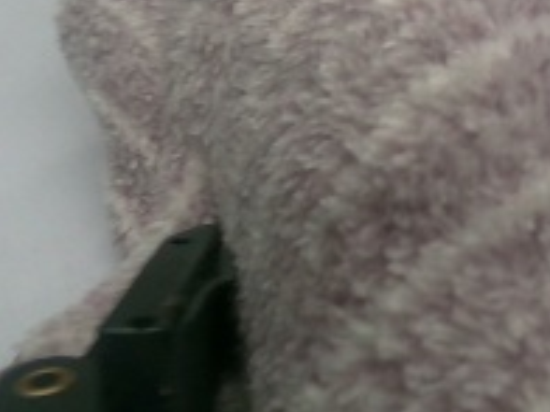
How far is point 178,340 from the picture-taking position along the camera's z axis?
70 mm

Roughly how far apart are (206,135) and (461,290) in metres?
0.05

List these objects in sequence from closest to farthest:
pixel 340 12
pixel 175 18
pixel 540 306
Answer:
pixel 540 306
pixel 340 12
pixel 175 18

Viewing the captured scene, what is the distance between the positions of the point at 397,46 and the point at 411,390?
3.8cm

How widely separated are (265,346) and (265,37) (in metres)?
0.04

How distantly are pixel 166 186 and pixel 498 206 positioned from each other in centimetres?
6.1

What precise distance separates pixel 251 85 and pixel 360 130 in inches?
0.82

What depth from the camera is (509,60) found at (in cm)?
6.7

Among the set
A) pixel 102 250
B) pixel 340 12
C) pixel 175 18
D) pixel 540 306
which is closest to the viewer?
pixel 540 306

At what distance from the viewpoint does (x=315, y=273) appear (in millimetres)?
64

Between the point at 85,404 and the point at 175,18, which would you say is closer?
the point at 85,404

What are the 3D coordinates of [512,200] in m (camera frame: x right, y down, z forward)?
(0.024, -0.001, 0.059)

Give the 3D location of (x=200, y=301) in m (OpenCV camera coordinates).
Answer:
(-0.009, 0.012, 0.078)

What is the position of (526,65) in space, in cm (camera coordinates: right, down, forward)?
(2.8, -1.6, 6.7)

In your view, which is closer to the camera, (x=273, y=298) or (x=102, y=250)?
(x=273, y=298)

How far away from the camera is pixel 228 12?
9.0cm

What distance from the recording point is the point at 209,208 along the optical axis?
97mm

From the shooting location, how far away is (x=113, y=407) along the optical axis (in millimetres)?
69

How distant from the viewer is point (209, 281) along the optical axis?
84 mm

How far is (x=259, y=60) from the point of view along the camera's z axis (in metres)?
0.08

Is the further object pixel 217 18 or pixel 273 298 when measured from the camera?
pixel 217 18

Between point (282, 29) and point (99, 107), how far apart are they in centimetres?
5.3

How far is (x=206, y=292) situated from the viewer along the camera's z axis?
3.15 inches
